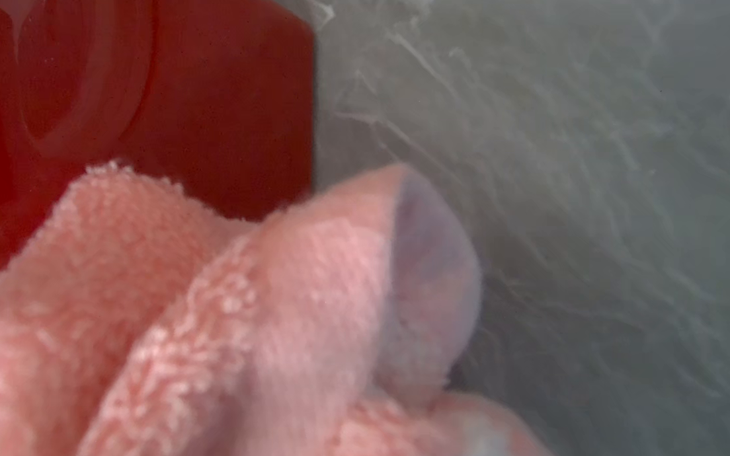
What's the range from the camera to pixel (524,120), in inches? Depth: 4.7 in.
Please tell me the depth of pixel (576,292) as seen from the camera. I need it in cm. About 11.4 cm from the camera.
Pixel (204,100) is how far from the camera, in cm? Around 10.1 cm.
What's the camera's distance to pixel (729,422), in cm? About 10.3 cm.
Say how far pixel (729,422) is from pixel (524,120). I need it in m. ~0.072 m
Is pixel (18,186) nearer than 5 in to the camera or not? yes
